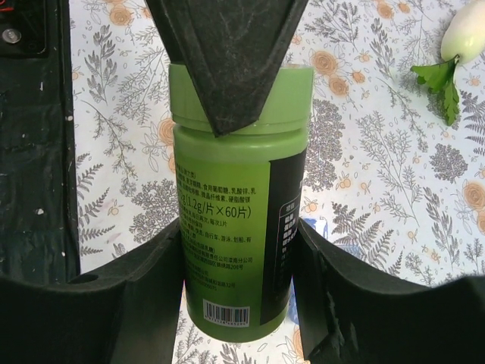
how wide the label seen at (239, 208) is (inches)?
1.7 inches
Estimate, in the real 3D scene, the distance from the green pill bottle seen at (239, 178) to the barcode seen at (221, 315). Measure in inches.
2.3 inches
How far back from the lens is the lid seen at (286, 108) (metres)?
0.089 metres
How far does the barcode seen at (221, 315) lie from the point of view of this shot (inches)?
4.6 inches
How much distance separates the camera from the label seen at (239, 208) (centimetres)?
9.8 centimetres
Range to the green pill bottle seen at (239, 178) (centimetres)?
9.4 centimetres
